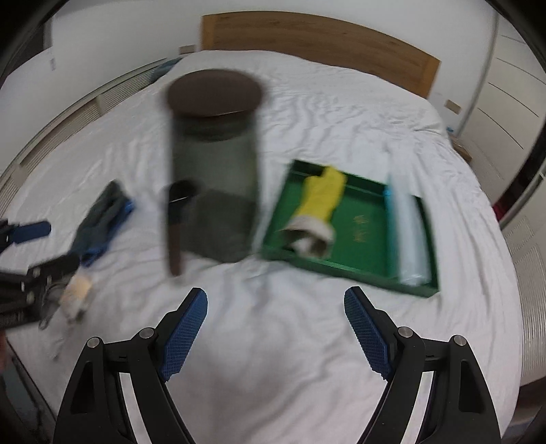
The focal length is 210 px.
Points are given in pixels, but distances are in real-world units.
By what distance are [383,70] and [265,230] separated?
4.907 ft

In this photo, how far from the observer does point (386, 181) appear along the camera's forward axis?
0.35 m

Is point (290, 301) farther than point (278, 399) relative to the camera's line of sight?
Yes

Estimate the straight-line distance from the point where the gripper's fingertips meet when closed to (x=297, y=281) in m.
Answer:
0.11

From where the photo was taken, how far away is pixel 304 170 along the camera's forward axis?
12.80 inches

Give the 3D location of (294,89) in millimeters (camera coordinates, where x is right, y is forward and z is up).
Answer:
(59, 591, 484)

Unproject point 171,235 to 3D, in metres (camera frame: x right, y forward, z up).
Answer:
(-0.089, 0.161, -0.002)

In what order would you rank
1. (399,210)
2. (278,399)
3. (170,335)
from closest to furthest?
(170,335), (278,399), (399,210)

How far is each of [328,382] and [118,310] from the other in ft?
0.79

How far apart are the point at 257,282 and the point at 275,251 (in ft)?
0.13

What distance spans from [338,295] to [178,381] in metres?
0.20

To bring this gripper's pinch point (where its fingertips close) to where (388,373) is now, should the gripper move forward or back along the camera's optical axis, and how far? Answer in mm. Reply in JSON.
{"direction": "back", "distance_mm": 76}

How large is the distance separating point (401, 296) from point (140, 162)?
472 mm

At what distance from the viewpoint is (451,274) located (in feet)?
0.82

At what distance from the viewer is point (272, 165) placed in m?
0.33

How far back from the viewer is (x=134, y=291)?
194 mm

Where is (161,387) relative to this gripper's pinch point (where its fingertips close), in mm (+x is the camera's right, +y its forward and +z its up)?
(-35, -88, -8)

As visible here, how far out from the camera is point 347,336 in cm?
19.9

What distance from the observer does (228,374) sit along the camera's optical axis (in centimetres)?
16.6

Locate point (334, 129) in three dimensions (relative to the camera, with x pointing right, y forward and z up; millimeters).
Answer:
(137, 442, 246)

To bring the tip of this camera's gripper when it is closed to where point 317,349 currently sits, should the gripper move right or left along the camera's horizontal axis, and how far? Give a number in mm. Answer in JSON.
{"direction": "right", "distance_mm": 41}

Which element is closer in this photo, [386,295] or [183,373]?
[183,373]

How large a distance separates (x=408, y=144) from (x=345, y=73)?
1.891ft

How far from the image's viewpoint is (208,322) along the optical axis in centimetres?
19.5

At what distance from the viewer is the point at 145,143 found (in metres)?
0.34

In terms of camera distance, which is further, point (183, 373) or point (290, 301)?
point (290, 301)

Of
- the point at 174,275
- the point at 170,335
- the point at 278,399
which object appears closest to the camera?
the point at 170,335
